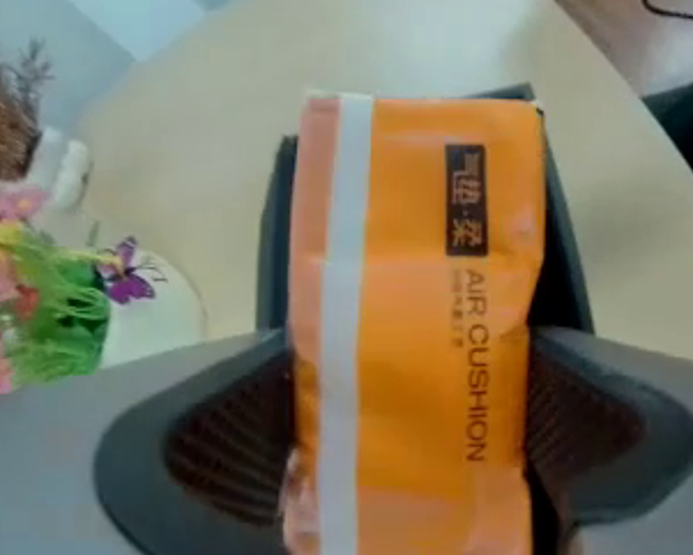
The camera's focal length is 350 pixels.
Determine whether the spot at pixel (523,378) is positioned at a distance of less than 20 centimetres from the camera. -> Yes.
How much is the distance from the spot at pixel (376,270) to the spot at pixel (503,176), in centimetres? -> 3.7
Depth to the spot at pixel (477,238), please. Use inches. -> 3.0
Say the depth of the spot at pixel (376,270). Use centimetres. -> 8.1
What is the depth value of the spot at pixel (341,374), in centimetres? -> 8.7
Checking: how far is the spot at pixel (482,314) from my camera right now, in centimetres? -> 7.8
